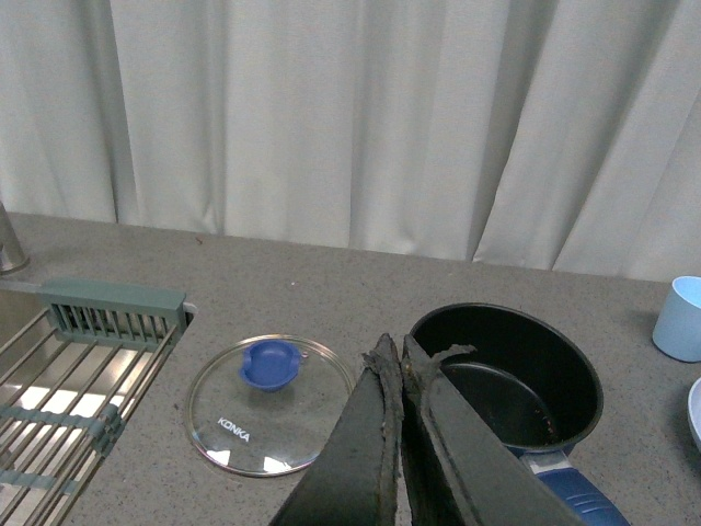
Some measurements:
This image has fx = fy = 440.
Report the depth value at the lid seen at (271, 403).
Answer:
Approximately 442 millimeters.
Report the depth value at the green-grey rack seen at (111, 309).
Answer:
Approximately 577 millimeters.
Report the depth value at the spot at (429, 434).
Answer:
Approximately 71 millimeters.
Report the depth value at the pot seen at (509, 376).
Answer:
Approximately 479 millimeters.
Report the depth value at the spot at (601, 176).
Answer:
Approximately 581 millimeters.
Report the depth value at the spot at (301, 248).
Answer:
Approximately 703 millimeters.
